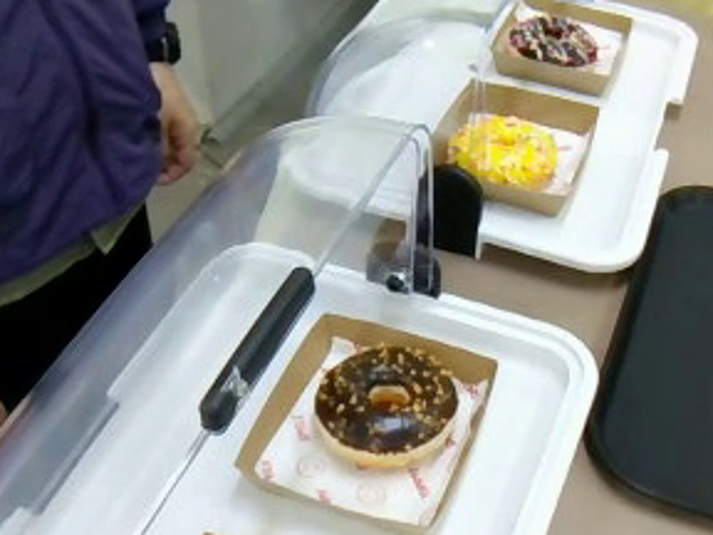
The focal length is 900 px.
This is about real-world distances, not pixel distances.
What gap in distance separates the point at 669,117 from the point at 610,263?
0.277 meters

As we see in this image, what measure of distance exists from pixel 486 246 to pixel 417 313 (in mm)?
111

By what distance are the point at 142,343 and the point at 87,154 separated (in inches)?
7.55

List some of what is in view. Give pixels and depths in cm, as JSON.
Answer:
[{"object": "yellow donut", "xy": [501, 152], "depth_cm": 76.3}, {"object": "sprinkled donut", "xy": [555, 35], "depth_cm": 92.7}, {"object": "white display tray", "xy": [516, 382], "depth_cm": 61.2}, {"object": "chocolate donut", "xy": [387, 402], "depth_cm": 57.8}]

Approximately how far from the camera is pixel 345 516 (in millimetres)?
528

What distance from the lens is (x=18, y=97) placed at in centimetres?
61.6

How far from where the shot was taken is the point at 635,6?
3.462ft

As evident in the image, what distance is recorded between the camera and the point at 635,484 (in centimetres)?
55.0

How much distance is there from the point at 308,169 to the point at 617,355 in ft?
0.902

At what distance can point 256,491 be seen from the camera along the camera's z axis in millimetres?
556

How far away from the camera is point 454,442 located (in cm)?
57.3

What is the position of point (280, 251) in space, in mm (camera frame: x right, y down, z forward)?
(-59, -13, 699)

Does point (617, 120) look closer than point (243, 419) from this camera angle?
No

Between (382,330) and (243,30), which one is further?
(243,30)

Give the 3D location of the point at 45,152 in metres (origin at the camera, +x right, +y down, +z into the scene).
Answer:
(-0.237, -0.092, 0.659)

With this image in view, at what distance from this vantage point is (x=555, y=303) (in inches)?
26.77

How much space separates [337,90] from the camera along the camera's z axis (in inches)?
29.53

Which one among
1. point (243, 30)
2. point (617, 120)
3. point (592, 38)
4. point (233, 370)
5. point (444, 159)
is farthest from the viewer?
point (243, 30)
